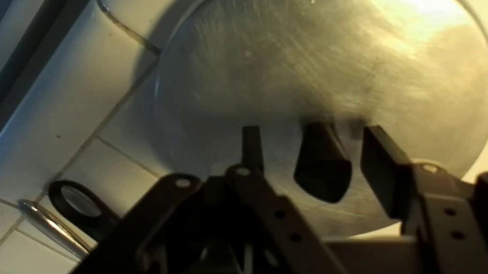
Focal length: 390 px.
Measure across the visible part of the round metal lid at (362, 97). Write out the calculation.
Actual size ≈ 14.2 cm
Endpoints: (183, 18), (481, 149)
Apparent size = √((481 − 183)² + (149 − 18)²) = 326 px
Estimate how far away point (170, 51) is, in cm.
16.2
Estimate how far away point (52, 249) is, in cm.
27.5
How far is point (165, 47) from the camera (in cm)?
16.3
